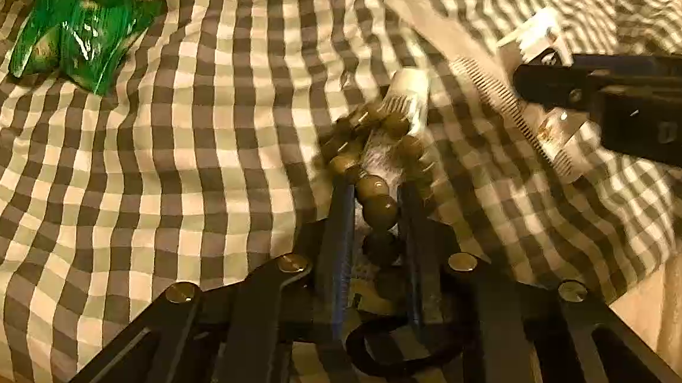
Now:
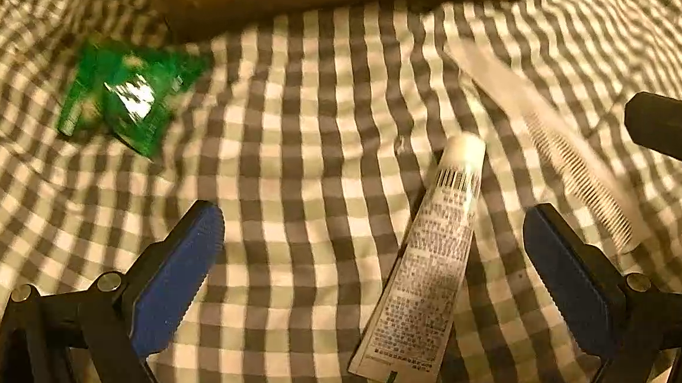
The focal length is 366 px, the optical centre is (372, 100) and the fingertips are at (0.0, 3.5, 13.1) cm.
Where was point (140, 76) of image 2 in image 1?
[94, 17]
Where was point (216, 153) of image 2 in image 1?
[170, 83]
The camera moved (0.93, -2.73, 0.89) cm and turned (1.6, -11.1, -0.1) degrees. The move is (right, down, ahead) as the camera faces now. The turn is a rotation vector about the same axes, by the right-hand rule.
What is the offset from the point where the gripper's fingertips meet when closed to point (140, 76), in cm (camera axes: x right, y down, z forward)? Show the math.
Match in image 1: (94, 17)
Lens distortion: too large to triangulate
Estimated depth ≈ 17.1 cm
Right of the camera ≈ -12.8 cm
Down from the camera ≈ -1.3 cm
From the fingertips = (right, down, depth) − fingertips = (-12.8, -1.3, 17.1) − (0.0, 3.5, 13.1) = (-12.8, -4.8, 4.0) cm
Between the fingers? no
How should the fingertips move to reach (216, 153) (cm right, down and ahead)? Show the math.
Match in image 1: (170, 83)
Lens distortion: too large to triangulate
Estimated depth ≈ 15.4 cm
Right of the camera ≈ -7.1 cm
Down from the camera ≈ 2.4 cm
From the fingertips = (right, down, depth) − fingertips = (-7.1, 2.4, 15.4) − (0.0, 3.5, 13.1) = (-7.1, -1.1, 2.3) cm
Between the fingers? no
